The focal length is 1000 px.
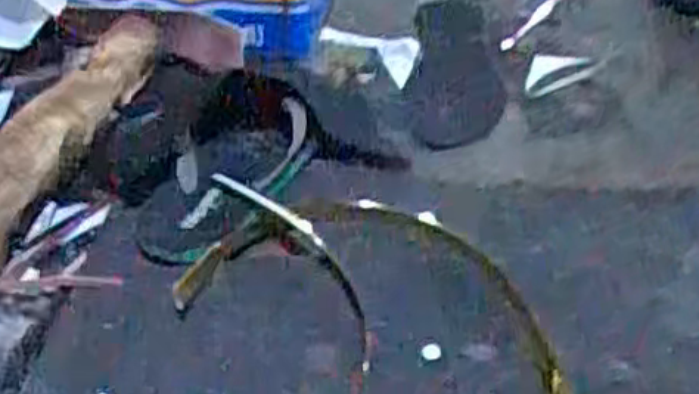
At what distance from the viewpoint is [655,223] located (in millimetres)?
771

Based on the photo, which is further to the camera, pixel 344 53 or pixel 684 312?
pixel 344 53

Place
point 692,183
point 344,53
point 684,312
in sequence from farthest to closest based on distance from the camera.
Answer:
point 344,53 → point 692,183 → point 684,312

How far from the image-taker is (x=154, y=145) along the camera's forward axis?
0.817 metres

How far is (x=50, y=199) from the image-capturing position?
2.456 feet

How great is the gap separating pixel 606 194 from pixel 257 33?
0.326 metres

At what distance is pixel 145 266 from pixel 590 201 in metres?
0.348

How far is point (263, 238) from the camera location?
0.724 metres

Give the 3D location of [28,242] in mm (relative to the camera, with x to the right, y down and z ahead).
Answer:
(-245, 35, 752)

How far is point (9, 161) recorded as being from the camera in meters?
0.741

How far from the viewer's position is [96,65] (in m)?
0.903

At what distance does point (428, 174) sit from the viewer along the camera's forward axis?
0.828m

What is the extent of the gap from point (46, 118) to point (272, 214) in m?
0.208

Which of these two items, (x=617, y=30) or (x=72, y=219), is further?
(x=617, y=30)

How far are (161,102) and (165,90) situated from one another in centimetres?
1.1

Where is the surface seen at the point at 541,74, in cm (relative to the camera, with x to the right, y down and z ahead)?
(17.4, -11.2, 92.5)

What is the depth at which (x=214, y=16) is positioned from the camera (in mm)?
882

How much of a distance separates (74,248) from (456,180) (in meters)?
0.318

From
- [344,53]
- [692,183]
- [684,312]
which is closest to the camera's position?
[684,312]

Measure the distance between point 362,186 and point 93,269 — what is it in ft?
0.735

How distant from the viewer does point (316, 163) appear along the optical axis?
81.9cm

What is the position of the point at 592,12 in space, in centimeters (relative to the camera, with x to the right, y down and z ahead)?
(24.5, -18.7, 103.3)
